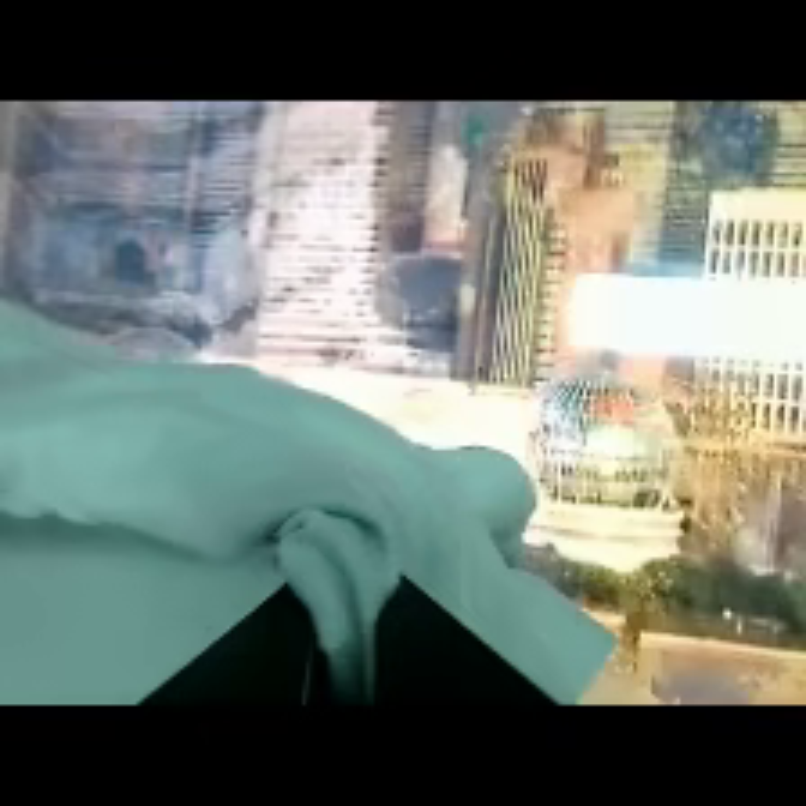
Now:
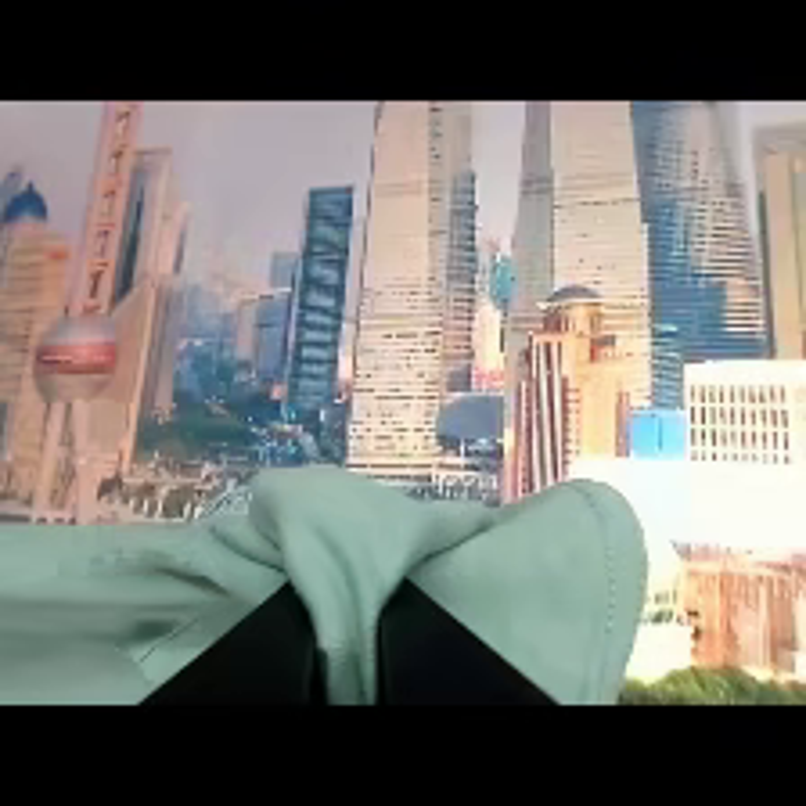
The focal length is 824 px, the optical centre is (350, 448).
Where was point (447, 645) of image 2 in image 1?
on the gripper
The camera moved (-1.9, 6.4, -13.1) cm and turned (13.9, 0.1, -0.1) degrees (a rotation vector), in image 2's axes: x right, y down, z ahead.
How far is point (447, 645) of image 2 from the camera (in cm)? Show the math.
Match in image 1: it moves with the camera, so can't triangulate
Depth ≈ 14.5 cm
